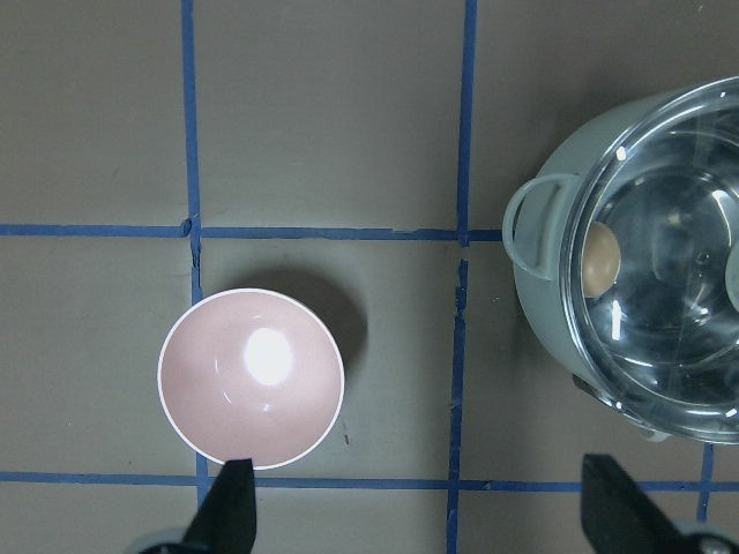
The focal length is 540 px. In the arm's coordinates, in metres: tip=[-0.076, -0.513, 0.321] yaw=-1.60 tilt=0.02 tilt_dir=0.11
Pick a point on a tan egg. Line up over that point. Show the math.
Tan egg: pixel (602, 253)
Spot straight below the gripper: (390, 308)
Gap right in the picture ≈ 0.157 m
Gap up in the picture ≈ 0.051 m
Picture right, in the arm's axes = (cos(yaw), sin(yaw)) = (cos(-1.60), sin(-1.60)) = (-0.029, -1.000)
Picture up, in the arm's axes = (-sin(yaw), cos(yaw)) = (1.000, -0.029)
Move = gap right × picture right + gap up × picture up = 0.157 × (-0.029, -1.000) + 0.051 × (1.000, -0.029) = (0.046, -0.158) m
Goal = tip + move = (-0.076, -0.513) + (0.046, -0.158) = (-0.030, -0.671) m
Distance to move = √(0.046² + (-0.158)²) = 0.165 m
Lined up before the move (within 0.02 m)? 0.165 ≥ 0.02, so no
